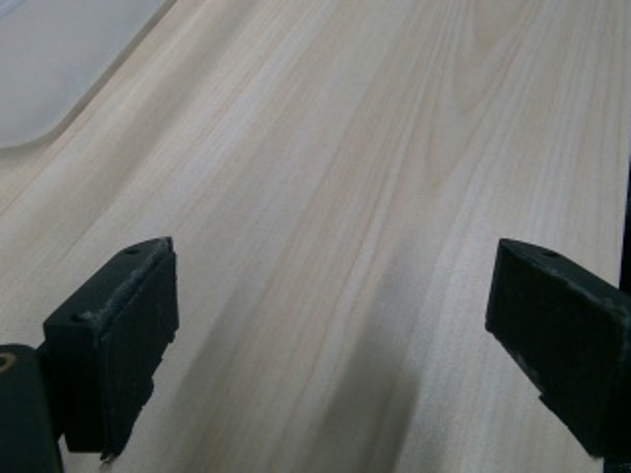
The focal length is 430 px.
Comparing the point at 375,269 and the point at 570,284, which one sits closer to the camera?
the point at 570,284

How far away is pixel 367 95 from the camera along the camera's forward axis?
17.0cm

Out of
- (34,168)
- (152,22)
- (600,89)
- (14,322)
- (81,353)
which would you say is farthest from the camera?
(600,89)

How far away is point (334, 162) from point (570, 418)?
0.344ft

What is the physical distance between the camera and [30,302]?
0.118m

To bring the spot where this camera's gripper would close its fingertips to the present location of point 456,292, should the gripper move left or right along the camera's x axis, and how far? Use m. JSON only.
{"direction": "right", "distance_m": 0.041}

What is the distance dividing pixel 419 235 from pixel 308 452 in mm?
76

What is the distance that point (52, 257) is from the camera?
0.408ft

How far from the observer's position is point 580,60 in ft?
0.649

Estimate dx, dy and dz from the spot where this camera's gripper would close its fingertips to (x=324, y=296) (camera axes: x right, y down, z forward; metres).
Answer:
(-0.002, 0.011, 0.018)

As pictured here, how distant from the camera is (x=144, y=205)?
0.446ft

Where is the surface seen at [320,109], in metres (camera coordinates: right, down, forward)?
(0.002, -0.049, 0.164)

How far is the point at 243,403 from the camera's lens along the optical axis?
4.54 inches

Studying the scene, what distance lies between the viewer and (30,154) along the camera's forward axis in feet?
0.451

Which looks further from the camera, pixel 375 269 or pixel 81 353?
pixel 375 269

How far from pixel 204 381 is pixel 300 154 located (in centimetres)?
8.3

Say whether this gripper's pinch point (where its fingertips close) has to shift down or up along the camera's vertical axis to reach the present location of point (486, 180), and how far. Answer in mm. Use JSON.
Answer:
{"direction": "up", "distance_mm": 28}

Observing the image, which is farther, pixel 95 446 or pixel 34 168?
pixel 34 168

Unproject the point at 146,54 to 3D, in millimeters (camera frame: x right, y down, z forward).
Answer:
(-66, -71, 164)

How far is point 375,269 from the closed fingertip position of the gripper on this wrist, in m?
0.029

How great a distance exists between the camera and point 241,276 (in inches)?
5.14

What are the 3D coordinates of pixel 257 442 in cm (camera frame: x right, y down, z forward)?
(-1.5, 5.4, 11.2)

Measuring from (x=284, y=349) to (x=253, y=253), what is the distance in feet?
0.104

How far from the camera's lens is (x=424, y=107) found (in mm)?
172

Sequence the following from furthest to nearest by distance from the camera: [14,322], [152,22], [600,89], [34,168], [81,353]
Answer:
[600,89], [152,22], [34,168], [14,322], [81,353]
